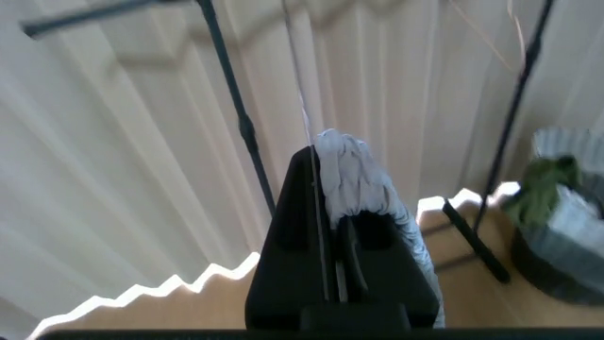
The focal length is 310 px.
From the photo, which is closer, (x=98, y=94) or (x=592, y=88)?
(x=98, y=94)

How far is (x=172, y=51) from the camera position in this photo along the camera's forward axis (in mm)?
724

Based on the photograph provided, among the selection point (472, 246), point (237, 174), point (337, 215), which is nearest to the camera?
point (337, 215)

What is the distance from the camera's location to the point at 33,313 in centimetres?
125.4

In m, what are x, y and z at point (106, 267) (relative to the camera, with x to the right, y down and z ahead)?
(-0.717, 0.378, 1.153)

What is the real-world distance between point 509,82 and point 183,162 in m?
1.03

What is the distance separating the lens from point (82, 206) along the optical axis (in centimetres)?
93.9

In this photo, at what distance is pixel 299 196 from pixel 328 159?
15mm

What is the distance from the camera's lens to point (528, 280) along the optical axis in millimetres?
1055

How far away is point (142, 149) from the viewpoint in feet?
2.83

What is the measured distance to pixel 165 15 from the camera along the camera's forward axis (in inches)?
26.41

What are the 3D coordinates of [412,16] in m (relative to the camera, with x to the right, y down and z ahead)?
(0.288, -0.373, 0.756)

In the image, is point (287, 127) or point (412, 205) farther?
point (412, 205)

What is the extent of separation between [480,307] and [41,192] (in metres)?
1.43

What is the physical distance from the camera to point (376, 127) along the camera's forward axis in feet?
3.12

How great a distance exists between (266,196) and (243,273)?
644 millimetres

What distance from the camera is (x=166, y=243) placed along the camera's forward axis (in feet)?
3.68

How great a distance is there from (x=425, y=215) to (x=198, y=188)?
3.146 feet

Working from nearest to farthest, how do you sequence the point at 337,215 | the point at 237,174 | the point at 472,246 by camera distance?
the point at 337,215 → the point at 237,174 → the point at 472,246

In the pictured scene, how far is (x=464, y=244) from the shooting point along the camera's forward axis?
121.1 centimetres

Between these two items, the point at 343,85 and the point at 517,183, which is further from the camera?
the point at 517,183

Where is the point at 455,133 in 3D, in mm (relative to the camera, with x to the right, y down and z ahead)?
(552, -118, 1063)

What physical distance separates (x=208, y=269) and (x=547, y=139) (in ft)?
4.46
